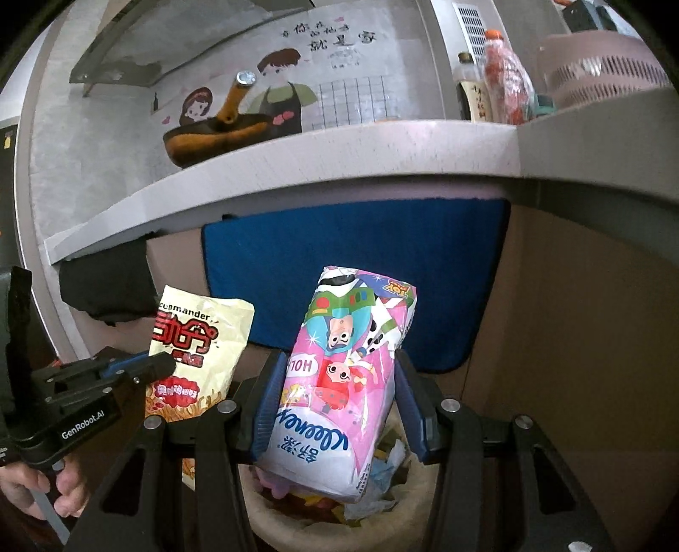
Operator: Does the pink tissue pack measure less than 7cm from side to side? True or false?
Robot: true
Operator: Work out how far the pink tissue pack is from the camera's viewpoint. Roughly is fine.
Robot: Maybe 10cm.
